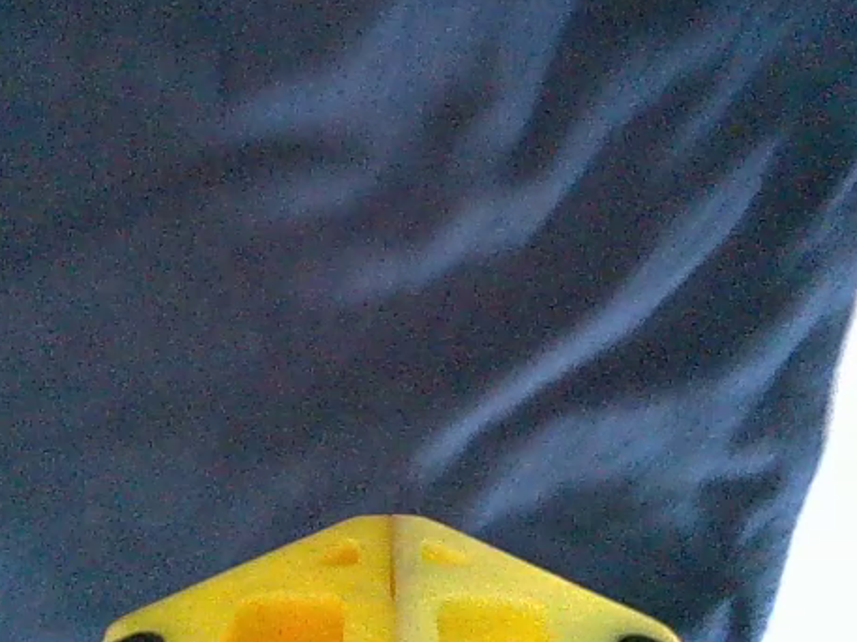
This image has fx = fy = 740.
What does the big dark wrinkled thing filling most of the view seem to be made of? It seems to be made of fabric.
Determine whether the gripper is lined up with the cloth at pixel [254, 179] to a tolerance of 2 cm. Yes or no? no
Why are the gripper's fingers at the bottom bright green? They aren't green; they're yellow.
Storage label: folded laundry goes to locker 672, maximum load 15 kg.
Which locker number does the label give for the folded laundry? Locker 672
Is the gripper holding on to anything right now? No, nothing can be seen held between its fingers.
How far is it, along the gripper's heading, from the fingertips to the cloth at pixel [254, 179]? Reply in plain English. About 9.6 cm, forward only.
